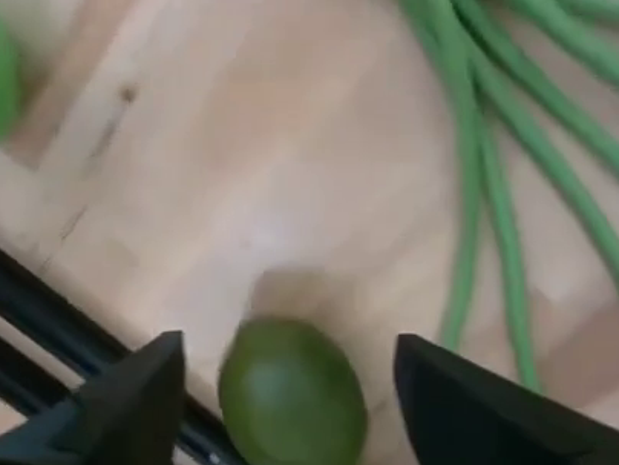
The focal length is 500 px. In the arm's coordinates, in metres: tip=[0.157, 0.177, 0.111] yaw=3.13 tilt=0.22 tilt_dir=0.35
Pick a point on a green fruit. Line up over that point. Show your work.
Green fruit: at (290, 396)
Going straight down, the gripper lands at: (336, 200)
Error right in the image ≈ -0.012 m
Error up in the image ≈ -0.076 m
Image right, in the arm's axes = (cos(yaw), sin(yaw)) = (cos(3.13), sin(3.13)) = (-1.000, 0.012)
Image up, in the arm's axes = (-sin(yaw), cos(yaw)) = (-0.012, -1.000)
Move = error right · image right + error up · image up = -0.012 · (-1.000, 0.012) + (-0.076) · (-0.012, -1.000) = (0.013, 0.076) m
New position = tip + move = (0.157, 0.177) + (0.013, 0.076) = (0.170, 0.253) m
Length of the move = √(0.013² + 0.076²) = 0.077 m
Lined up before moving (within 0.02 m)? 0.077 ≥ 0.02, so no
